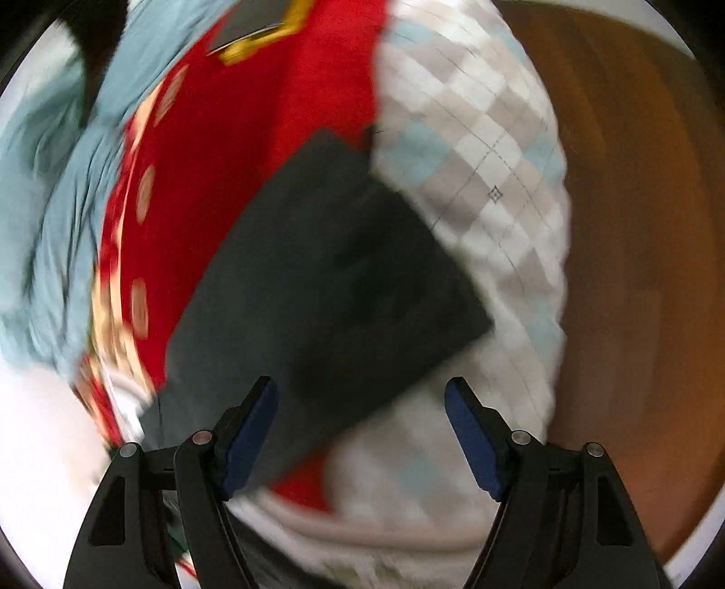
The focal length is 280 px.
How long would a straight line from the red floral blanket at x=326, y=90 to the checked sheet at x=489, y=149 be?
About 10.3 centimetres, straight-line.
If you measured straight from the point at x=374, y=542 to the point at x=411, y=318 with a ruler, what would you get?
Around 14.5 centimetres, point to point.
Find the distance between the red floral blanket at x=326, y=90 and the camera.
Roughly 13.5 centimetres.
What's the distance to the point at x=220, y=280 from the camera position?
That's 17.2 centimetres.
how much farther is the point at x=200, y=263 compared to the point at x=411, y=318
The point at x=200, y=263 is farther by 6.1 centimetres.
